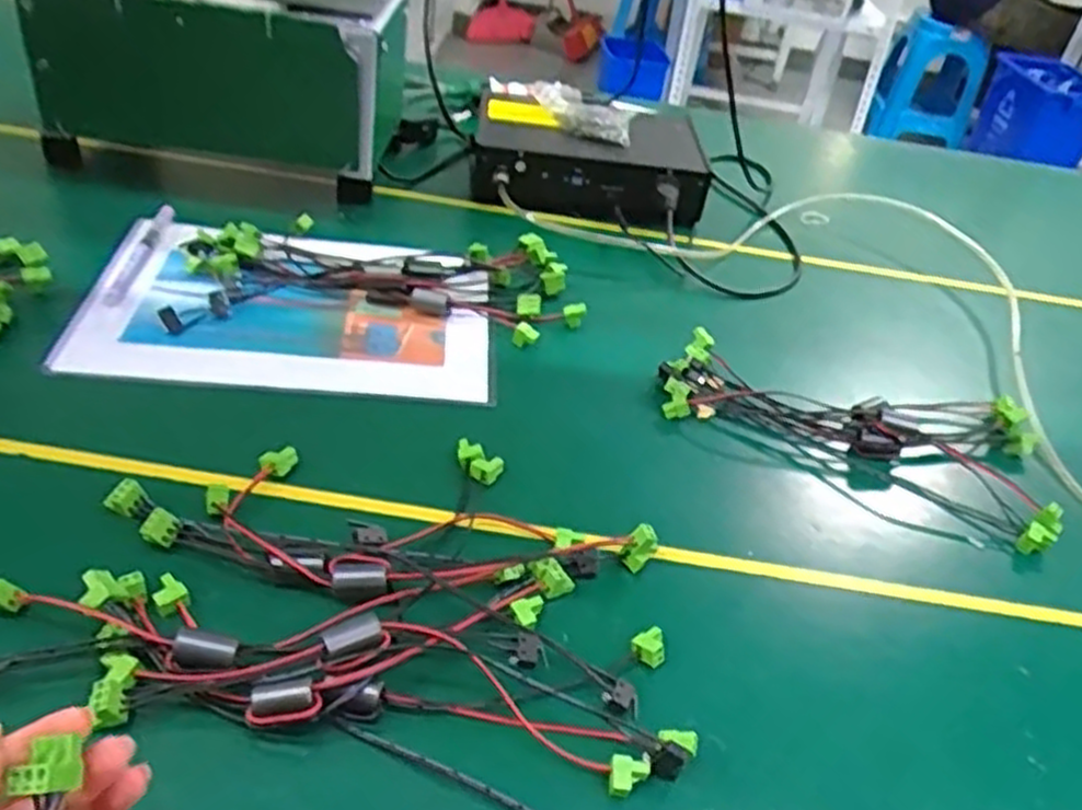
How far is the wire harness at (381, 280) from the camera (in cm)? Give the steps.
Edge pixels: (156, 310), (581, 324)
Physical size ≈ 35.6 cm
Apparent size = sqrt((581 - 156)^2 + (324 - 310)^2) = 425 px
Focal length ≈ 860 px
Distance from the camera = focal length * physical size / apparent size = 860 * 35.6 / 425 = 72.0 cm
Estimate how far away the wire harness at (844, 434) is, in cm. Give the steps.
Edge pixels: (660, 362), (1063, 517)
Physical size ≈ 33.0 cm
Apparent size = sqrt((1063 - 660)^2 + (517 - 362)^2) = 432 px
Distance from the camera = focal length * physical size / apparent size = 860 * 33.0 / 432 = 65.7 cm
